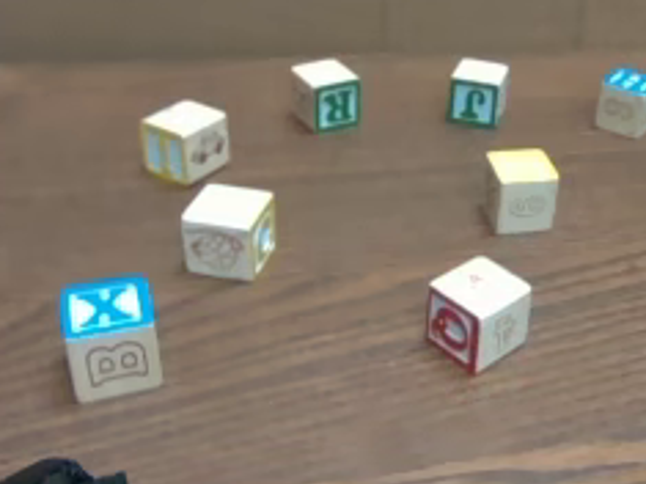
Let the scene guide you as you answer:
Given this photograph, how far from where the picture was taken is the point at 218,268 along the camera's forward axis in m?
0.411

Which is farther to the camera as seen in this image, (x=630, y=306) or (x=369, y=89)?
(x=369, y=89)

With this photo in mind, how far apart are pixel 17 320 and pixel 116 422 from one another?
7.6cm

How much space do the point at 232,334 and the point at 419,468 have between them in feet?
0.342

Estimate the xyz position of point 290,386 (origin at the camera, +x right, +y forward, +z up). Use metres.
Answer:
(-0.010, 0.355, -0.055)

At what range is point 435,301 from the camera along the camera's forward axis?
14.10 inches

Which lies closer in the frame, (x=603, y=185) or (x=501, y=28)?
(x=603, y=185)

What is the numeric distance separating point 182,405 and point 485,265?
12.6cm

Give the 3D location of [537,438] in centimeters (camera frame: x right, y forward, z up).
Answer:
(7.9, 32.6, -7.3)

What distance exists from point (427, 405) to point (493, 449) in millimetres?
33

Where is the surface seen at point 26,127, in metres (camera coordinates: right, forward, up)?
(-0.156, 0.534, 0.063)

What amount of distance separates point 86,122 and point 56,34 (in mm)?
105

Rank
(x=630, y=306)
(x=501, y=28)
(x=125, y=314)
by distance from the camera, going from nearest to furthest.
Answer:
(x=125, y=314) < (x=630, y=306) < (x=501, y=28)

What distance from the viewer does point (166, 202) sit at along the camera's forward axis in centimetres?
46.8

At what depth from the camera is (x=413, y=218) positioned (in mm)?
452

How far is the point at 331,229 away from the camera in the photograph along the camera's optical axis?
44.4 centimetres

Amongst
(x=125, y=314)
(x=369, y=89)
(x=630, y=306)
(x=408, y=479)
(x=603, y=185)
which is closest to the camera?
(x=408, y=479)

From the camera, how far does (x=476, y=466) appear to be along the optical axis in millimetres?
317

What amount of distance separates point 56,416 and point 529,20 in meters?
0.434

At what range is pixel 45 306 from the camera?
1.317 ft

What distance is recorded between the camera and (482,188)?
1.556ft

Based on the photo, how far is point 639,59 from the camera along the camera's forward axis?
634mm
